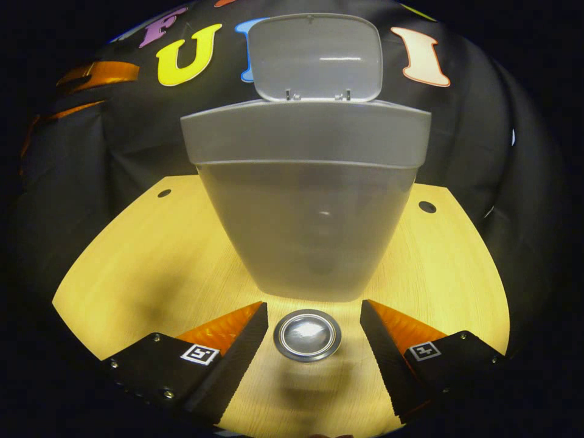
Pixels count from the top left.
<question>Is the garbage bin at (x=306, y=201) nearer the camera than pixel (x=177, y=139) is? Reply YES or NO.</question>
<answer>YES.</answer>
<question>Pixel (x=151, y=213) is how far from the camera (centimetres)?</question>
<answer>Pixel (x=151, y=213) sits about 47.8 centimetres away.</answer>
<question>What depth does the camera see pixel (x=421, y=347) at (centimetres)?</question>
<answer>Roughly 5.6 centimetres.</answer>
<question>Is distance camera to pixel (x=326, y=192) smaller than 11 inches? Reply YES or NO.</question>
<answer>YES.</answer>
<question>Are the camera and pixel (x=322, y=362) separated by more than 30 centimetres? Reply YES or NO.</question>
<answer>NO.</answer>
